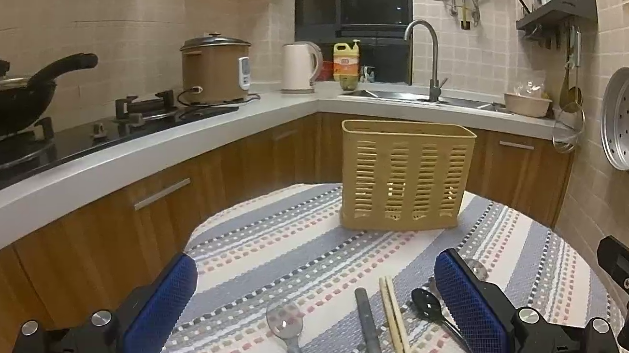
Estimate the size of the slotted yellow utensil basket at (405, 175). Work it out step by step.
Physical span ≈ 16.5 cm
Edges: (406, 231), (409, 121)
Apparent span = sqrt((409 - 406)^2 + (231 - 121)^2) = 110 px
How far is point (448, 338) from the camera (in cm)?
23.9
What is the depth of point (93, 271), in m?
0.37
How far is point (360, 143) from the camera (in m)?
0.38
